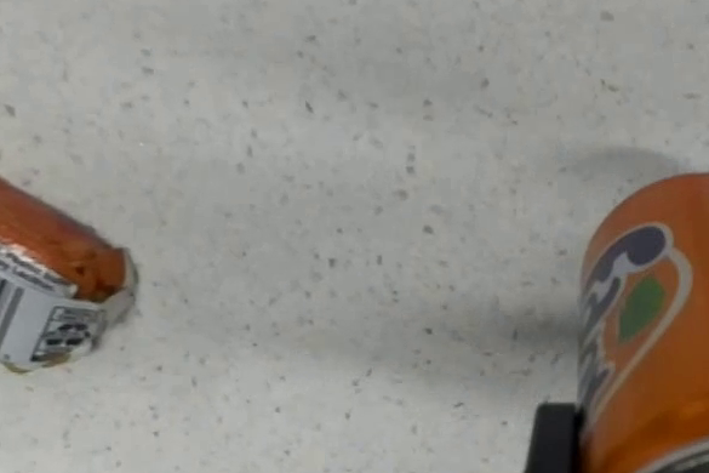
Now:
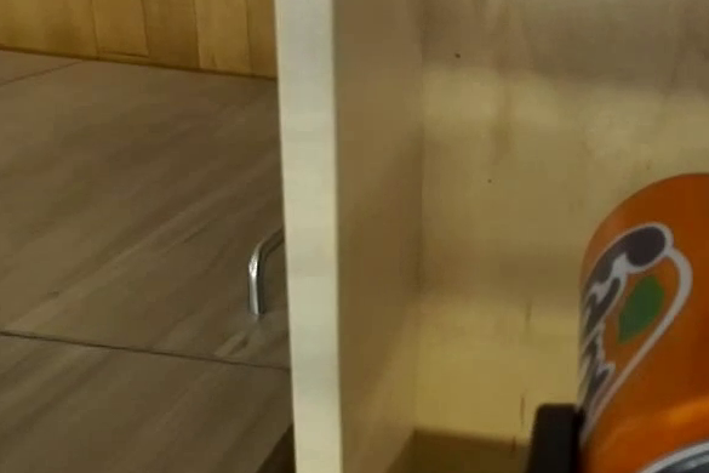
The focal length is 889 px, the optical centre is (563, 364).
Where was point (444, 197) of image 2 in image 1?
out of view
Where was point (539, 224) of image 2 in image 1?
out of view
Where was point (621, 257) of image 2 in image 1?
moved
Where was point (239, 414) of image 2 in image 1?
out of view
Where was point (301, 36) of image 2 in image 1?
out of view
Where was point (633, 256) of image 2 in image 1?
moved
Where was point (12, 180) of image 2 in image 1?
out of view
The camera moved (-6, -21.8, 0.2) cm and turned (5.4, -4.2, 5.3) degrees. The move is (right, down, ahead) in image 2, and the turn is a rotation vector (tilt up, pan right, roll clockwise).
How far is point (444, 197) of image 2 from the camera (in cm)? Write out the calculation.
In image 1: out of view, so can't triangulate
Estimated depth: about 30.1 cm
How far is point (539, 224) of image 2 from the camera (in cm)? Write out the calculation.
In image 1: out of view, so can't triangulate
Estimated depth: about 30.2 cm
